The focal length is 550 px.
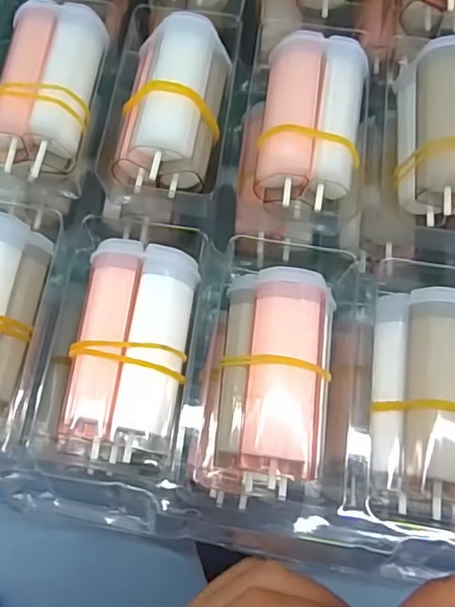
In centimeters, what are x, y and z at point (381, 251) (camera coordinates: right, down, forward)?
(6.4, -2.2, 23.9)

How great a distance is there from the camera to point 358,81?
0.213m

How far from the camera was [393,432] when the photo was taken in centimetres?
18.3

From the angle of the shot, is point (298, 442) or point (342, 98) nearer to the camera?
point (298, 442)

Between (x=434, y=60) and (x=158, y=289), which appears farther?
(x=434, y=60)

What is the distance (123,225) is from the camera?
9.46 inches

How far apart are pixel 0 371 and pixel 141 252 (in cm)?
6.1

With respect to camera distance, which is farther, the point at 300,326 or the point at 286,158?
the point at 286,158

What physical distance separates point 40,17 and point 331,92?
0.117m

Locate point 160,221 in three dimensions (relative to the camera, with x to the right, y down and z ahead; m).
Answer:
(-0.029, -0.036, 0.237)

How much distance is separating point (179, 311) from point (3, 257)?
6.4cm

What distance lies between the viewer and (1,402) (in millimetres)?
179

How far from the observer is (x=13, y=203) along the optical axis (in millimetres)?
232

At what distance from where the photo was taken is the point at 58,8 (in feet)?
0.690

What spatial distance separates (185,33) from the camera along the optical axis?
0.688 feet

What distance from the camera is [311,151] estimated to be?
0.198 metres

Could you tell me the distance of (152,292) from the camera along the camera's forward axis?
17.9 centimetres

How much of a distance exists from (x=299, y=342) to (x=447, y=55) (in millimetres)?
128

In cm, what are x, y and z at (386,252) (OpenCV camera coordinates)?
(6.6, -2.2, 23.8)

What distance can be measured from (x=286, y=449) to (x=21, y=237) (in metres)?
0.114

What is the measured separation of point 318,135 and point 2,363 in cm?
13.5
